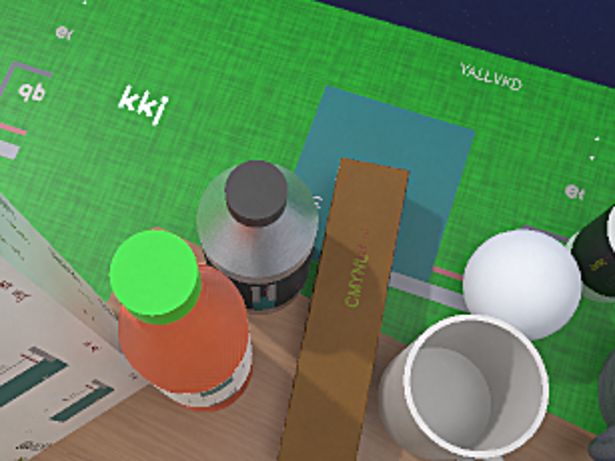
Query: I'm trying to figure out if the ball at [523, 281] or the bottle at [181, 321] is closer to the camera. Which?
Result: bottle
Query: Tell which is farther away: pixel [149, 371] or pixel [335, 343].
Result: pixel [335, 343]
Query: What distance is pixel [305, 201] from the camera at in inches? Number only.
Result: 15.6
Query: Let me check the distance from the ball at [523, 281] to the bottle at [181, 321]. (in inches) Number only.
Result: 9.1
Query: Check whether the distance from the camera to pixel [21, 133] exceeds 12 inches. Return a boolean.
Result: True
Query: what depth is pixel [223, 159] at
(in inches) Number only.
Result: 20.3
Query: camera distance: pixel [95, 63] less than pixel [607, 257]? Return a boolean.
Result: False
Query: What's the distance between pixel [149, 371] and pixel [335, 343] in inches? Number only.
Result: 5.7
